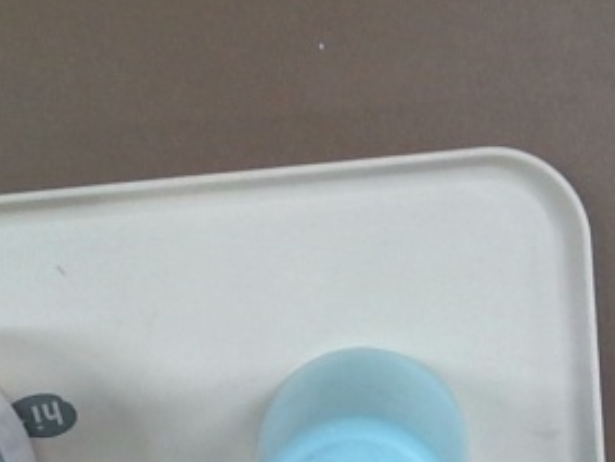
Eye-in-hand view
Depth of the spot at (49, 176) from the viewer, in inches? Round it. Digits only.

12

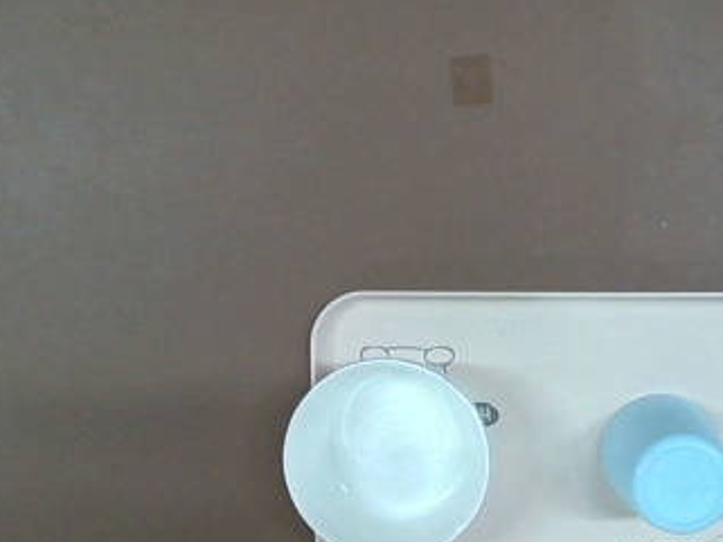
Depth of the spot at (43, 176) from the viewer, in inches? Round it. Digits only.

23

